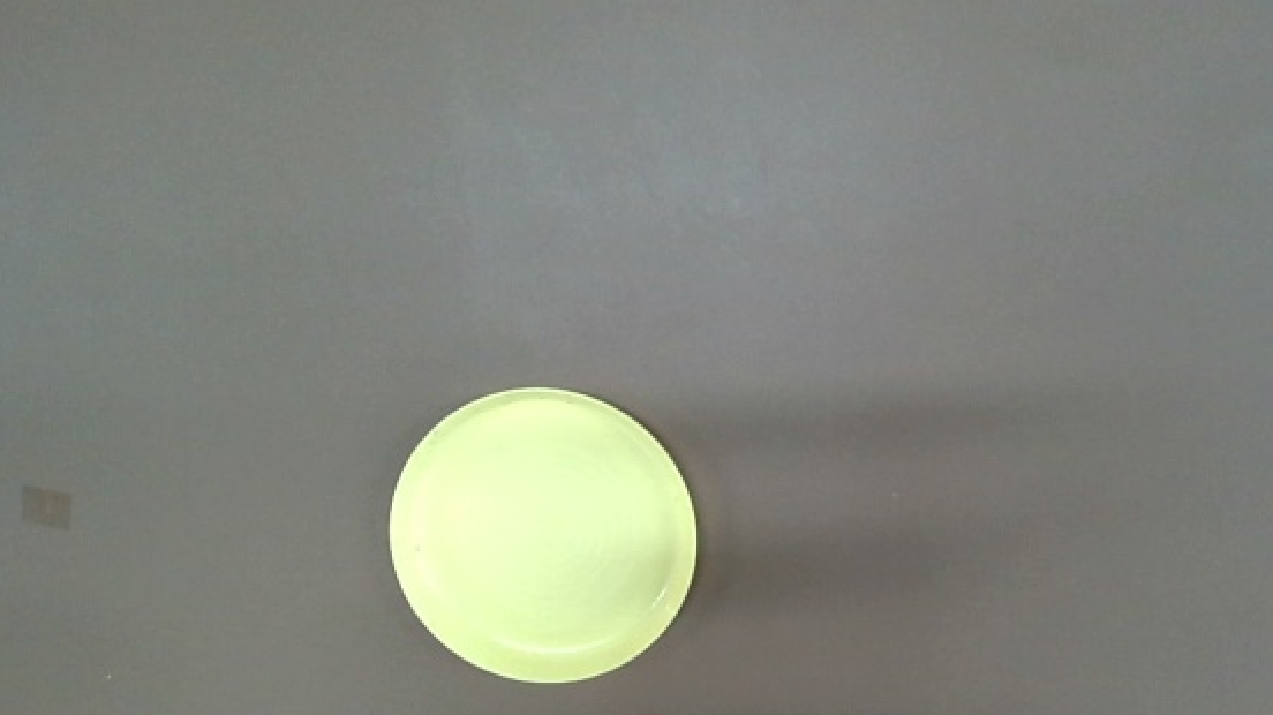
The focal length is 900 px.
From the image, the width of the yellow plate at pixel <543, 510> is estimated at 18.7 centimetres.
